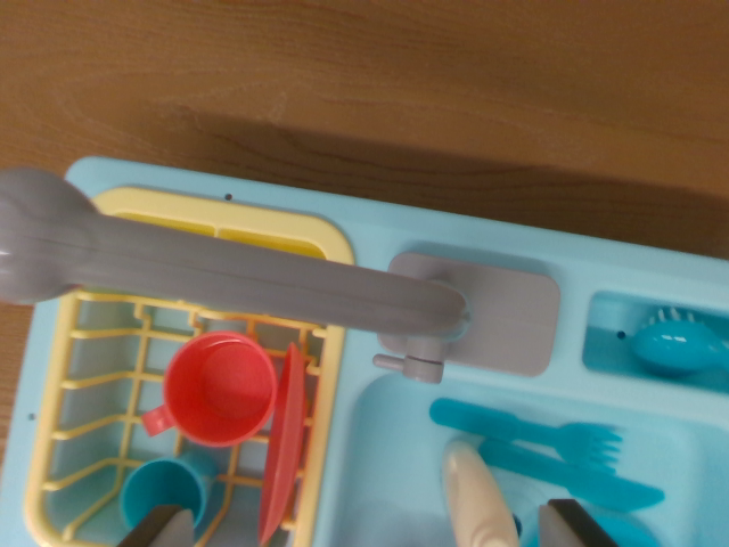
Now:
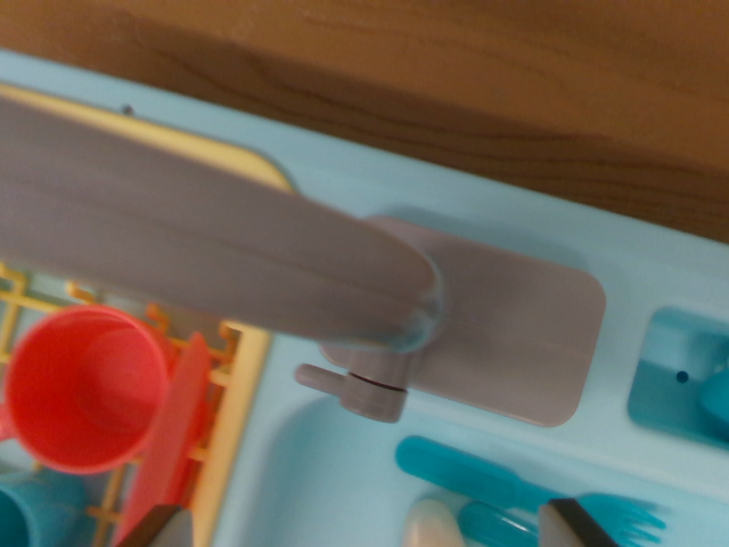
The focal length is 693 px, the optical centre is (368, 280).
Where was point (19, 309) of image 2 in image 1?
[149, 340]
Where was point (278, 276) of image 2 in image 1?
[411, 316]
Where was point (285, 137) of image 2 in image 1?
[336, 204]
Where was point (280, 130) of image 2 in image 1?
[332, 200]
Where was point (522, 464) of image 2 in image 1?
[518, 408]
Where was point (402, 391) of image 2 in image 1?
[441, 364]
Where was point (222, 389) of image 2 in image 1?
[317, 377]
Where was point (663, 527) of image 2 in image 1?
[621, 440]
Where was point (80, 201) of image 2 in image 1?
[348, 300]
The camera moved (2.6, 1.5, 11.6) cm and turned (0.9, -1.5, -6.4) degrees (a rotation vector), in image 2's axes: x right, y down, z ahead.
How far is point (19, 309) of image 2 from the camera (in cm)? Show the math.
In image 1: (149, 340)
Lens distortion: small
Corrected for the turn = (149, 340) rotated by (-0.9, 1.5, 6.4) degrees = (163, 327)
Disparity in x = 163 - 19 = 144 px
Pixels from centre = 163 - 368 = -205 px
Depth = (focal length * move right - pixels from centre * move ahead) / disparity = (693 * 2.6 - (-205) * 11.6) / 144 = (1801.8 - (-2378)) / 144 = 4179.8 / 144 = 29.0 cm
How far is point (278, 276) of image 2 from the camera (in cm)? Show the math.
In image 1: (411, 316)
Lens distortion: small
Corrected for the turn = (411, 316) rotated by (-0.9, 1.5, 6.4) degrees = (424, 333)
Disparity in x = 424 - 278 = 146 px
Pixels from centre = 424 - 368 = 56 px
Depth = (focal length * move right - pixels from centre * move ahead) / disparity = (693 * 2.6 - 56 * 11.6) / 146 = (1801.8 - 649.6) / 146 = 1152.2 / 146 = 7.9 cm
